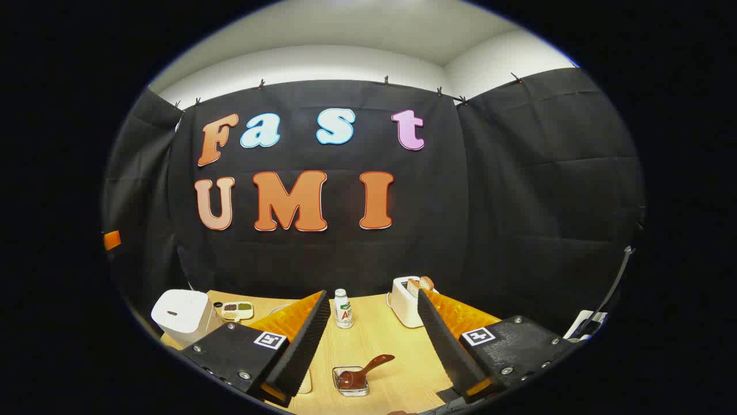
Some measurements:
Q1. The bottle near x=343, y=309 or the spot at pixel x=498, y=154: which one is nearer the camera?
A1. The bottle near x=343, y=309

Q2. Which is closer: the spot at pixel x=443, y=285, the spot at pixel x=492, y=215?
A2. The spot at pixel x=492, y=215

Q3. Could you work out the distance between the spot at pixel x=268, y=251 and the bottle near x=343, y=309?
A3. 20.3 inches

Q4. Of the spot at pixel x=451, y=309 and the spot at pixel x=453, y=215, which has the smaller depth?
A4. The spot at pixel x=451, y=309

Q5. Find the depth of the spot at pixel x=268, y=251.
A5. 31.8 inches

Q6. Need depth of the spot at pixel x=438, y=182 from the camera.
A6. 37.9 inches

Q7. how far is it the spot at pixel x=492, y=215 to the spot at pixel x=438, y=182
A7. 14.2 inches

